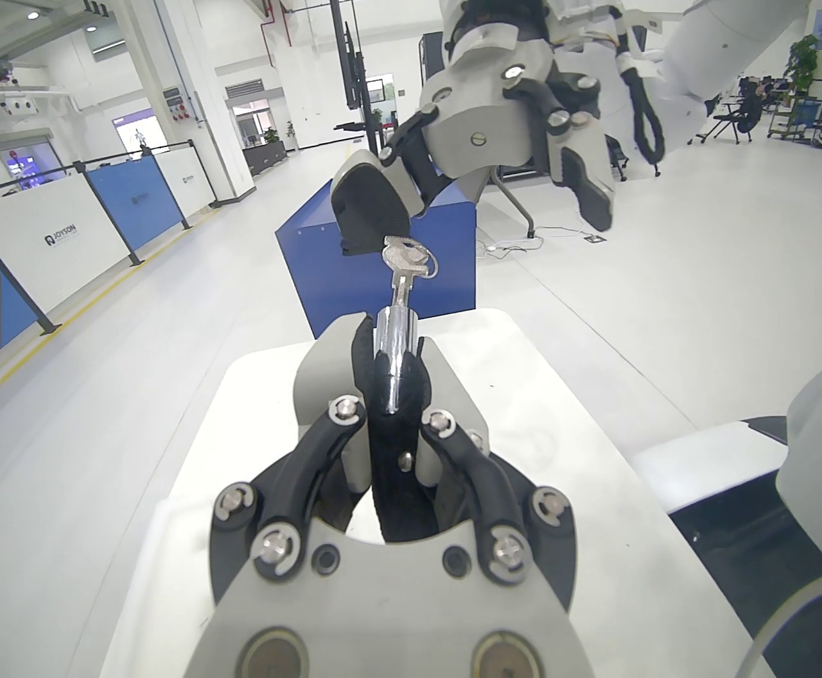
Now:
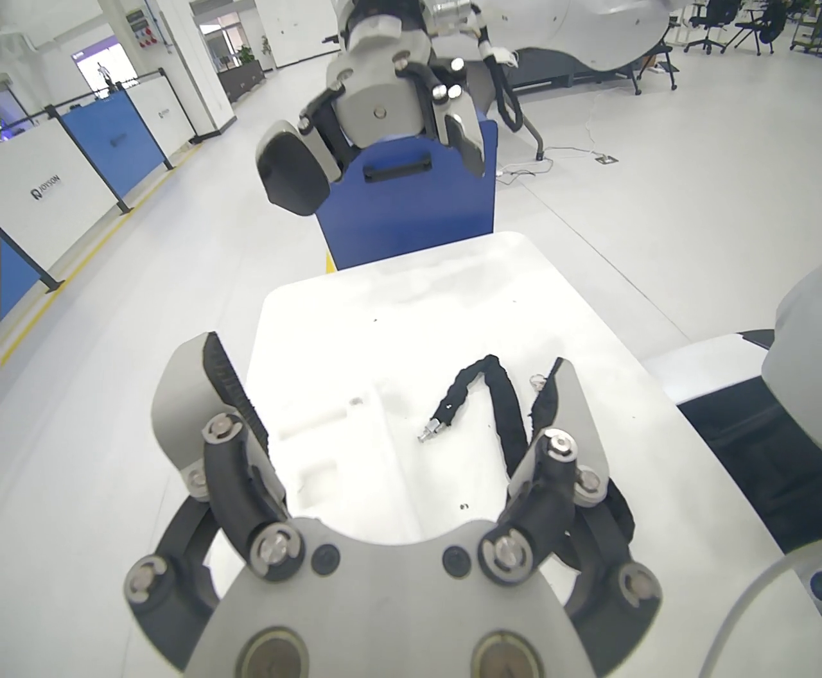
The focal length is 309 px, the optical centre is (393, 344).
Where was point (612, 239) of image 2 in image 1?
[604, 314]
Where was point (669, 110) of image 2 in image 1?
[655, 194]
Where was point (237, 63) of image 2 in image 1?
[264, 142]
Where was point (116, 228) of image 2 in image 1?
[123, 278]
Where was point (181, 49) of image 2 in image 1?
[210, 125]
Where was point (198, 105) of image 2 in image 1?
[221, 174]
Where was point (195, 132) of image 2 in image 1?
[215, 197]
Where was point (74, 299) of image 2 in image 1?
[68, 342]
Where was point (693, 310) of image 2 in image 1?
[693, 389]
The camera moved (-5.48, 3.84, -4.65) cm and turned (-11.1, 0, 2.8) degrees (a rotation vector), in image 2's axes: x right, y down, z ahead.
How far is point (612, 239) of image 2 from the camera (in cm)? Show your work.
In image 1: (604, 314)
Lens distortion: too large to triangulate
Depth by eye ≈ 155.6 cm
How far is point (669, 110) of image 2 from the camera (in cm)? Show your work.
In image 1: (655, 194)
Lens distortion: too large to triangulate
Depth by eye ≈ 254.8 cm
